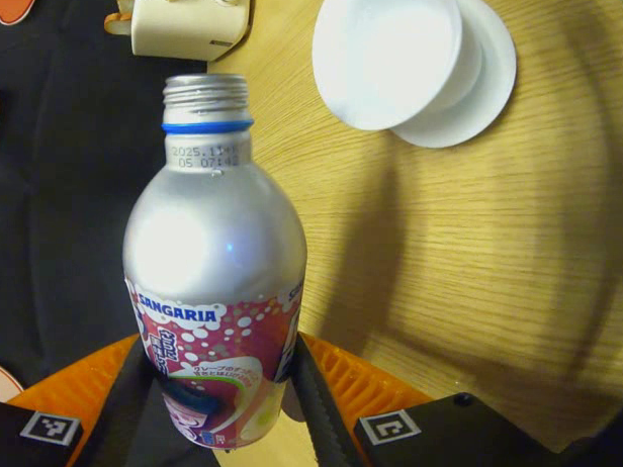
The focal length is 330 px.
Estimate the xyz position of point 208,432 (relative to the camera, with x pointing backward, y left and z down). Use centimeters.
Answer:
(-11.6, 3.7, 10.4)

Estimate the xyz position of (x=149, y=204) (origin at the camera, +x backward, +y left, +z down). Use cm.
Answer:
(-8.6, 4.7, -0.9)

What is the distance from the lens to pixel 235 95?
0.084 m

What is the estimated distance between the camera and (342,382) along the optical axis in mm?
107

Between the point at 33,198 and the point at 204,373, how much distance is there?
450 millimetres

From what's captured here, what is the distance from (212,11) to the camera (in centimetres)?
28.4

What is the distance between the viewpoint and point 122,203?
43.0 centimetres

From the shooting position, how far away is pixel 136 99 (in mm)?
430

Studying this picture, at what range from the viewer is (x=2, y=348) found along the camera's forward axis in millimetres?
305

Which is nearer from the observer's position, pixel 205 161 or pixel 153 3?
pixel 205 161

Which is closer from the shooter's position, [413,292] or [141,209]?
[141,209]

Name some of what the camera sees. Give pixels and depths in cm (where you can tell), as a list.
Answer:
- smooth metal bottle [214, 264]: 8.3 cm
- open white teacup [387, 41]
- wooden table [480, 244]: 13.2 cm

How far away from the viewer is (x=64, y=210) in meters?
0.371

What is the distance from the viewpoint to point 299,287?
4.26 inches

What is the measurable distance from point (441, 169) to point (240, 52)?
0.358 metres

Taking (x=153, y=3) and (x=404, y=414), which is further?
(x=153, y=3)

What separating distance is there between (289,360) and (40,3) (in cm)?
63.7

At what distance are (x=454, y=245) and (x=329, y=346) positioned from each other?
0.253 ft
